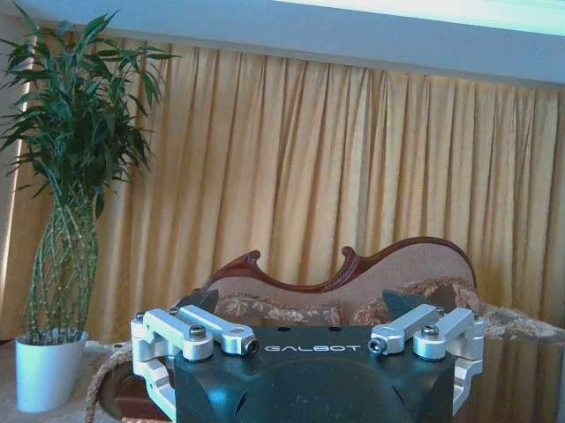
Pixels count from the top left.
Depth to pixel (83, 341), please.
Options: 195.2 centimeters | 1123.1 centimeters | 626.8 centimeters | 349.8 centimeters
195.2 centimeters
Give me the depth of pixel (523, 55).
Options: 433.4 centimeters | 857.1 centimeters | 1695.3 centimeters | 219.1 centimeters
219.1 centimeters
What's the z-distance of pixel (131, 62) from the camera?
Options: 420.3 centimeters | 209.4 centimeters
209.4 centimeters
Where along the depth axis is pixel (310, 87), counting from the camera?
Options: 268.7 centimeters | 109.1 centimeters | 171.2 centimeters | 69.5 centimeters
268.7 centimeters
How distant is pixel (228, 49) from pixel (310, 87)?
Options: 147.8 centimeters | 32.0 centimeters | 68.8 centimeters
68.8 centimeters
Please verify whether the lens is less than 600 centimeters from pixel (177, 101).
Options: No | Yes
Yes
